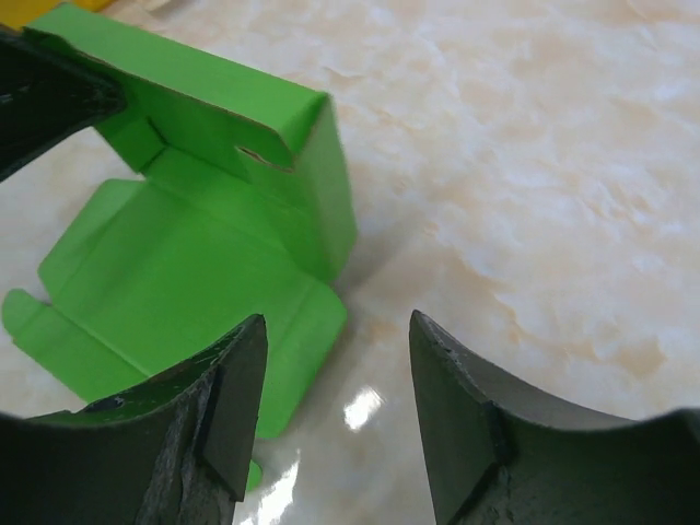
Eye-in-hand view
- How far off is point column 384, row 427 from whoever took this picture?
- 18.3 centimetres
- From the camera, how far is point column 112, row 271?
- 21.3 centimetres
- I'm wondering how far point column 156, row 348 is from point column 436, row 269.
- 13.5 centimetres
- How far is point column 483, row 387 located from point column 459, row 249?
- 12.9 centimetres
- If I'm looking through this camera, how far away is point column 483, row 387?
- 8.6 centimetres
- What's the distance from my viewpoint to point column 156, row 348?
- 19.5 centimetres
- Compute the depth of point column 655, row 205 in camera coordinates.
- 20.4 centimetres
